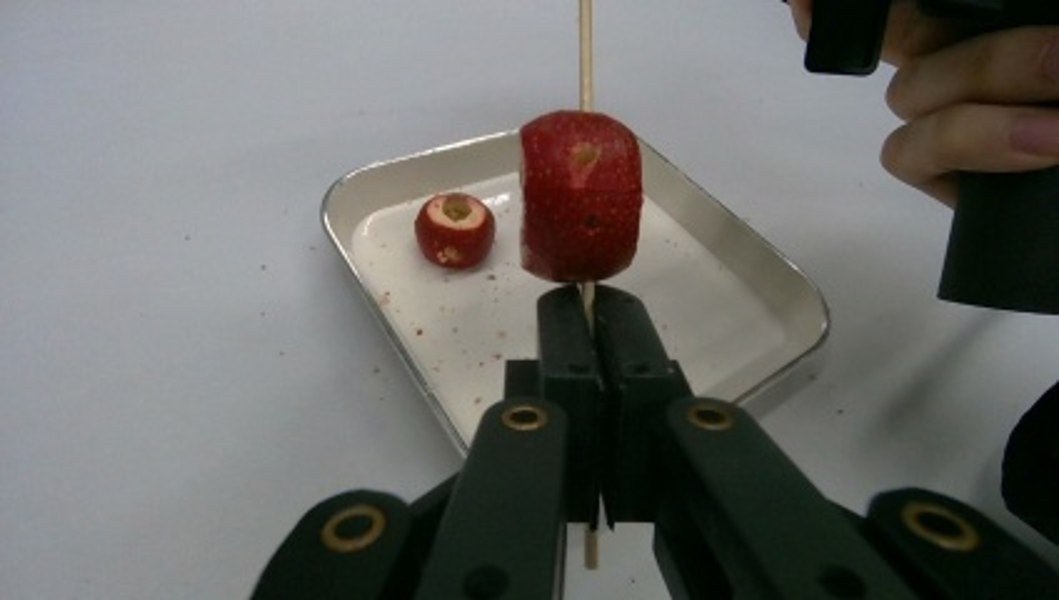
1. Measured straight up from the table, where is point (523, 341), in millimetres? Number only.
0
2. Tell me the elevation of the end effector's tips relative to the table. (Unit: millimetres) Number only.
64
